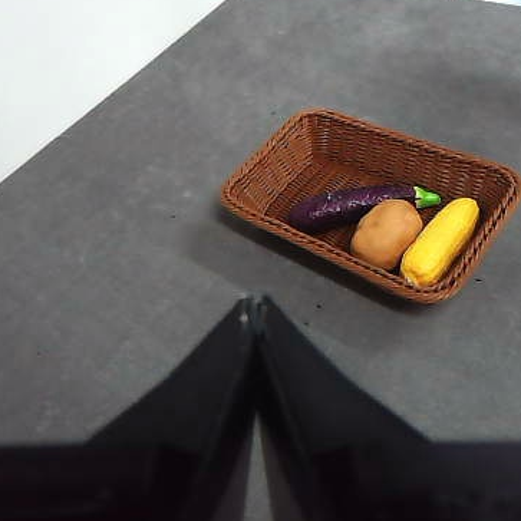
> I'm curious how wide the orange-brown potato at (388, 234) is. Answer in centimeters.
5.4
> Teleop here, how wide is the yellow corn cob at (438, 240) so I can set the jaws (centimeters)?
4.3
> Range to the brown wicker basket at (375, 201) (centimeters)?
70.8
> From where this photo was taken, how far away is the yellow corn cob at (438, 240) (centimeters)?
64.2
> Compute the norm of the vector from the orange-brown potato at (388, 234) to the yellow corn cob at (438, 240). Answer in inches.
1.9
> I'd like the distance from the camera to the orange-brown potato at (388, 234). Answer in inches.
26.0
